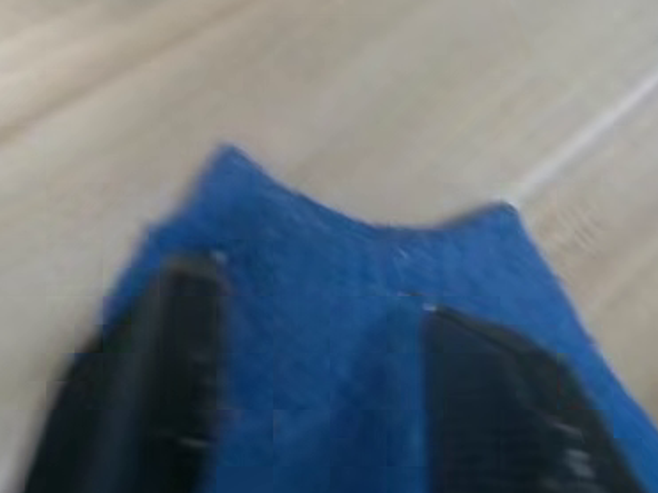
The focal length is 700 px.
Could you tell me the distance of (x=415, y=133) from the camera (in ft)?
0.49

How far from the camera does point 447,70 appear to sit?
158 millimetres

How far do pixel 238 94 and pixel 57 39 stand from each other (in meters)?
0.04

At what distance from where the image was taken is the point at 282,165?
14.2cm

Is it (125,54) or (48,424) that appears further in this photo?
(125,54)

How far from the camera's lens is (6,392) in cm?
11.3

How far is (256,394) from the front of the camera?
0.353 ft

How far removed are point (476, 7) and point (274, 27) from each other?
0.155ft

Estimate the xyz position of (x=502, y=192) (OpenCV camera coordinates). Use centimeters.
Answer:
(3.6, -1.1, 15.0)

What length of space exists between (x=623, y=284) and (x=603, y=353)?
1.6cm

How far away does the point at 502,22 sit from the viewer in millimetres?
165

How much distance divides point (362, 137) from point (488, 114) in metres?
0.03

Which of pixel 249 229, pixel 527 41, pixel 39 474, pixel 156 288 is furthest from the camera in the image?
pixel 527 41

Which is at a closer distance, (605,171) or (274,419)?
(274,419)

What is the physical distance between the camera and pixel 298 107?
5.85 inches

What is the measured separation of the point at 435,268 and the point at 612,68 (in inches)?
3.00

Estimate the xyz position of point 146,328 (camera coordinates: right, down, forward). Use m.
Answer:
(-0.020, 0.009, 0.076)

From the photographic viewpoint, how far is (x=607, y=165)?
15.6 centimetres

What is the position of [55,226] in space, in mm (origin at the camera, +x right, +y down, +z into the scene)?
(-50, -4, 127)

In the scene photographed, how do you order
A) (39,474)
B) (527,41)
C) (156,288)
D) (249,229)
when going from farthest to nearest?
(527,41) > (249,229) > (156,288) > (39,474)

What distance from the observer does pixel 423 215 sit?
144 mm

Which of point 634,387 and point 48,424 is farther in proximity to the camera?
point 634,387

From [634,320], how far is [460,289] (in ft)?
0.15
